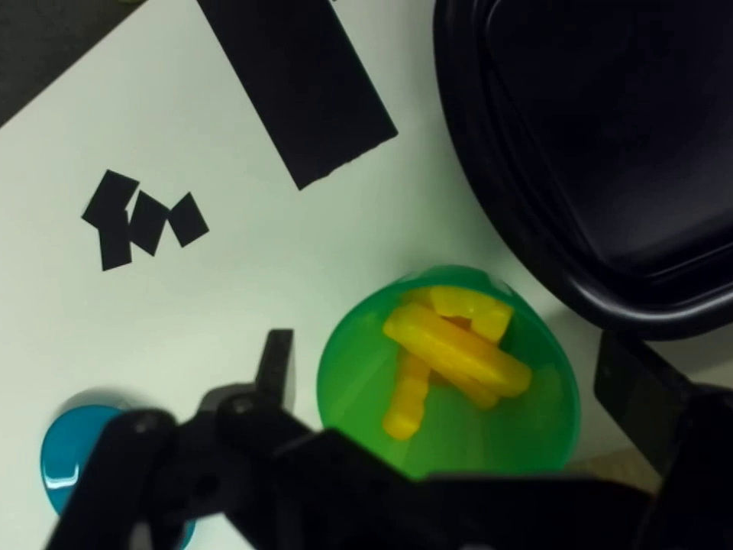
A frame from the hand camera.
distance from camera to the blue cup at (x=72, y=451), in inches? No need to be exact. 12in
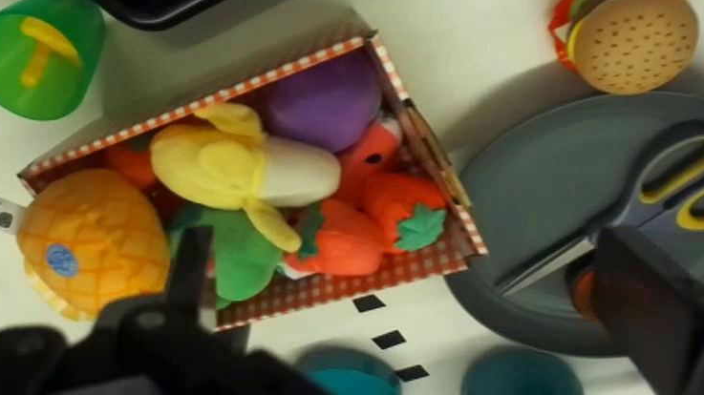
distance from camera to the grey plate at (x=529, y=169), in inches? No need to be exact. 21in
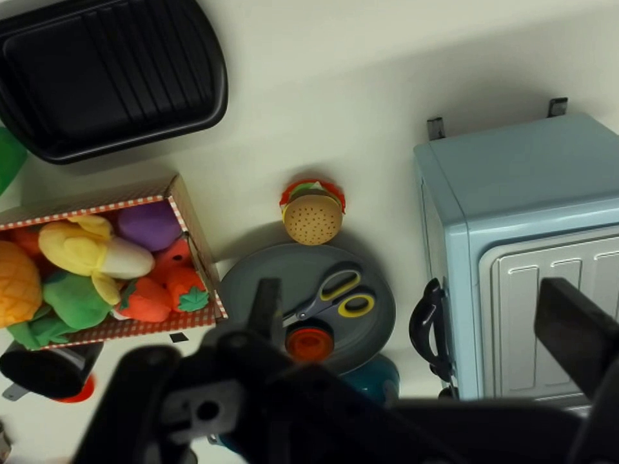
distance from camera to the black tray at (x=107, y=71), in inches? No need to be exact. 20in
